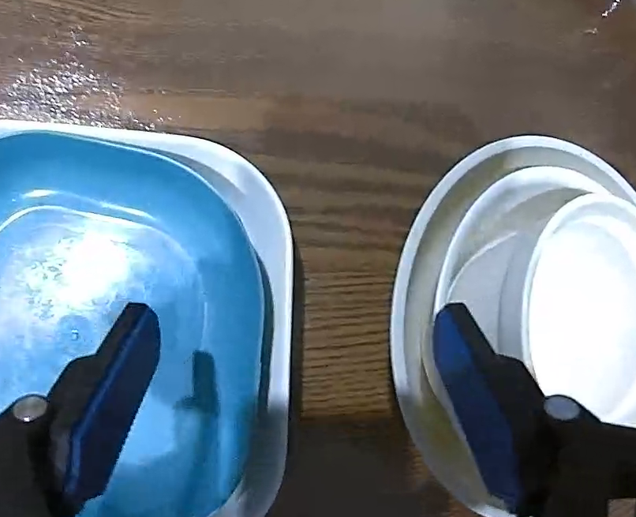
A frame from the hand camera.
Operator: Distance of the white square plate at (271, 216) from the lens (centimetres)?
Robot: 17.0
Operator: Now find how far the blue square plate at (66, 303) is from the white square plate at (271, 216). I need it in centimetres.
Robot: 8.2
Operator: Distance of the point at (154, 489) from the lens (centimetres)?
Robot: 14.6
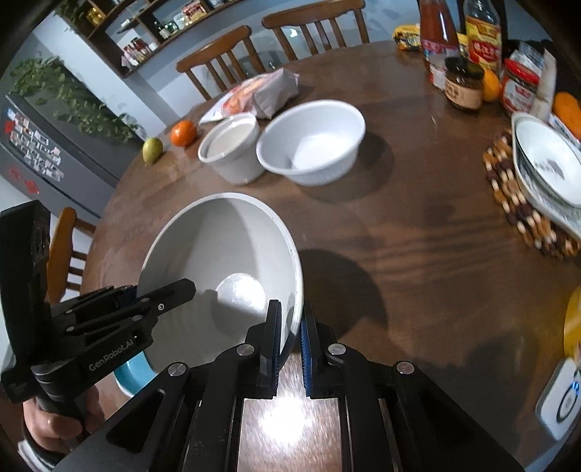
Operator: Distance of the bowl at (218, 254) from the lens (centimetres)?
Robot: 18.1
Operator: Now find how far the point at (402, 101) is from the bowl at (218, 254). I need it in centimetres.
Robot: 32.1
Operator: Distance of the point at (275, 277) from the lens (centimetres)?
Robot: 16.1
